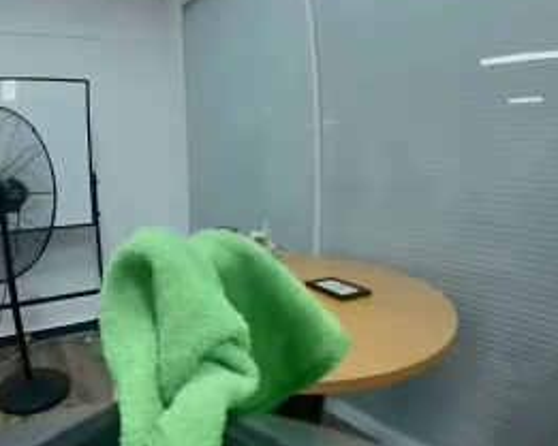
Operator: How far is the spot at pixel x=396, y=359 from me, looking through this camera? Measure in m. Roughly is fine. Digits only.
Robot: 0.6
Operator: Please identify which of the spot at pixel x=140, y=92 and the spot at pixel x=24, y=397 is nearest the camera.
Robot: spot at pixel x=24, y=397
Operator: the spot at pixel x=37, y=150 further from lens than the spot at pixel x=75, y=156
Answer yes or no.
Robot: no
